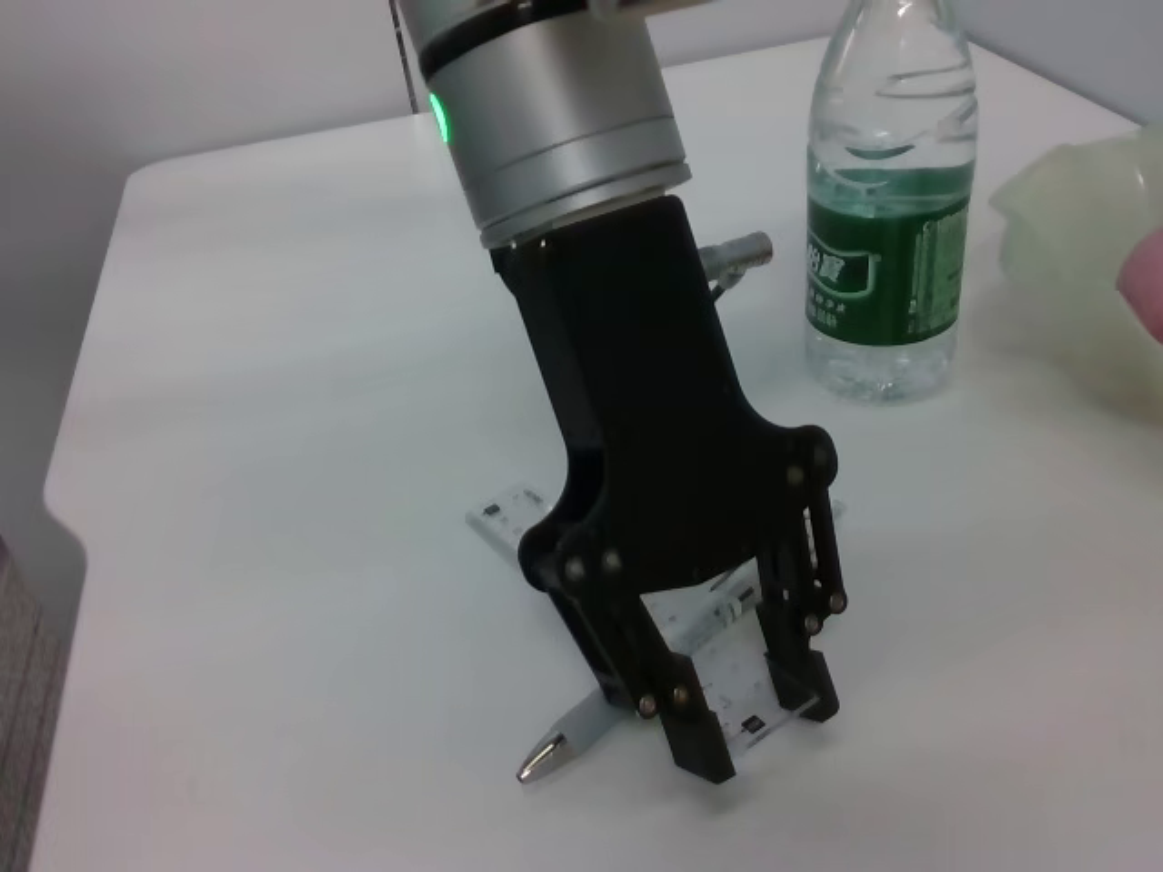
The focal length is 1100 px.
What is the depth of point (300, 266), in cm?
61.8
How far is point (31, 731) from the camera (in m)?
1.329
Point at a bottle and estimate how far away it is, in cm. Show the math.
Location: (894, 104)
Edges: (810, 199), (968, 202)
Apparent span = √((968 − 810)² + (202 − 199)²) = 158 px
Actual span ≈ 5.6 cm
Depth = focal length × actual span ÷ apparent span = 1100 × 5.6 ÷ 158 = 39.0 cm
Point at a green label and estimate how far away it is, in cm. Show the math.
Location: (882, 273)
Edges: (809, 272), (962, 272)
Apparent span = 962 − 809 = 153 px
Actual span ≈ 5.6 cm
Depth = focal length × actual span ÷ apparent span = 1100 × 5.6 ÷ 153 = 40.3 cm
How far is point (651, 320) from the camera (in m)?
0.256
